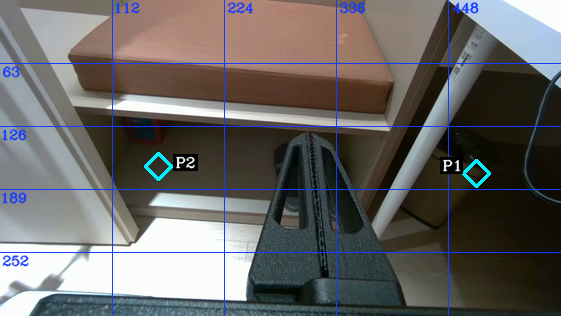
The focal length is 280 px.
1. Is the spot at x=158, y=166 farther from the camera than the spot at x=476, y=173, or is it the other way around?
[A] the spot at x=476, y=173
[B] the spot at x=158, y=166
B
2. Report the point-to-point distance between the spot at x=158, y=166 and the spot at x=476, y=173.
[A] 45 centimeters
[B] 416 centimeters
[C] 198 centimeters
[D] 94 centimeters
D
